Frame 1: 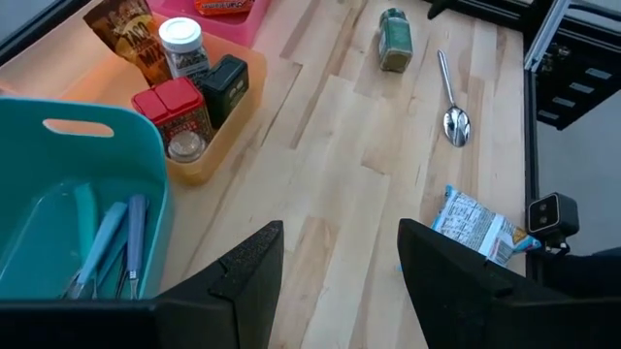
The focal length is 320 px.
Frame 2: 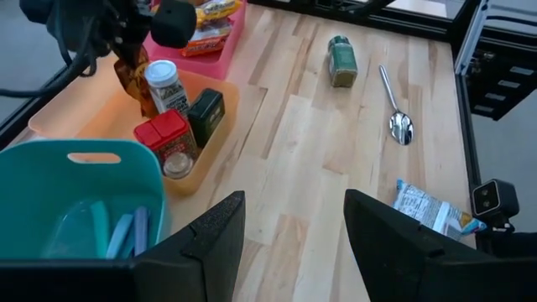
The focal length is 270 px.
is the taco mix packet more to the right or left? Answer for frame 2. Right
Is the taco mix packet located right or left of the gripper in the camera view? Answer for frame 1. Left
